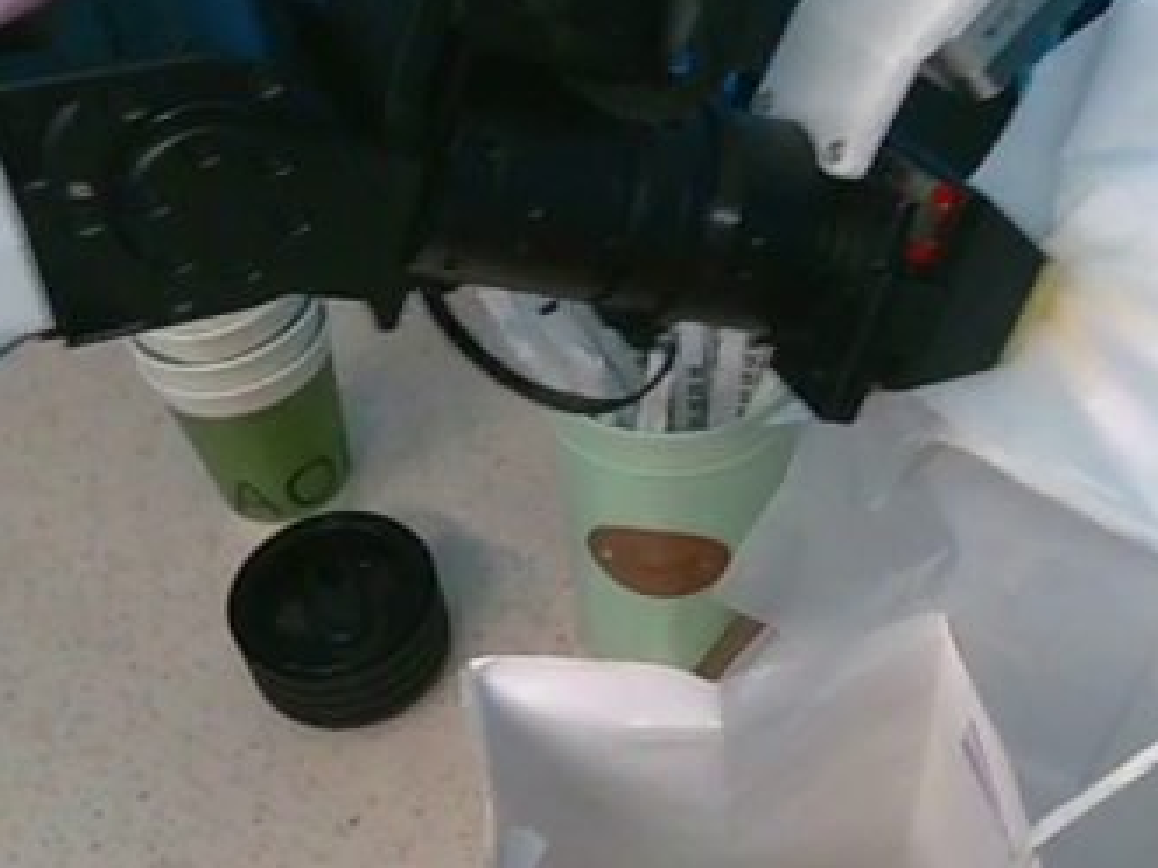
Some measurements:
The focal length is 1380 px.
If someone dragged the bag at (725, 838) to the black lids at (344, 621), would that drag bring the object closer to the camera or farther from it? Farther
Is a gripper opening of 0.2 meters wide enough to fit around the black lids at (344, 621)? Yes
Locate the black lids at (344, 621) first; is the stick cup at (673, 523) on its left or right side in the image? Right
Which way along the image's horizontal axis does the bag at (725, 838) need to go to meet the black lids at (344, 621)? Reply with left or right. Left
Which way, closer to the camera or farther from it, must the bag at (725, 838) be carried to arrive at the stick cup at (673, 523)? Farther
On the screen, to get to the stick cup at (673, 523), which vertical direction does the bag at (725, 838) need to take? Up
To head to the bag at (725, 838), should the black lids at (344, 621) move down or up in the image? Down
